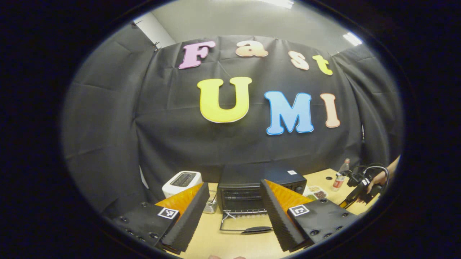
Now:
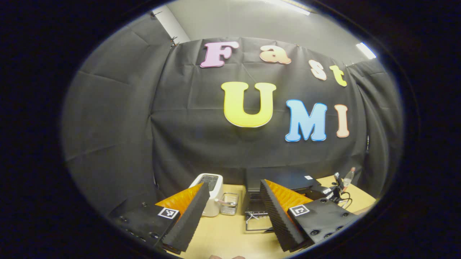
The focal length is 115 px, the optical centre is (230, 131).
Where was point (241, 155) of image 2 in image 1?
[221, 152]
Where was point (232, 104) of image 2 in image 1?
[208, 101]
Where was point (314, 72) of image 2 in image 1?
[294, 62]
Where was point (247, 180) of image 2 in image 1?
[222, 175]
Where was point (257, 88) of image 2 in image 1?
[232, 82]
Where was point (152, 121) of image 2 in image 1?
[136, 124]
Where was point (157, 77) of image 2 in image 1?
[140, 82]
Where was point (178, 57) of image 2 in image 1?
[159, 61]
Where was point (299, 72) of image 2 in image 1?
[278, 63]
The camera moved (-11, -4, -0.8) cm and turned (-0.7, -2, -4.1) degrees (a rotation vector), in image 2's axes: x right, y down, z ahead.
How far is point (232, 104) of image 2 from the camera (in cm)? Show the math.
Match in image 1: (208, 101)
Lens distortion: too large to triangulate
Depth ≈ 69.1 cm
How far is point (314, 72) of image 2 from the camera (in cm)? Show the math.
Match in image 1: (294, 62)
Lens distortion: too large to triangulate
Depth ≈ 62.7 cm
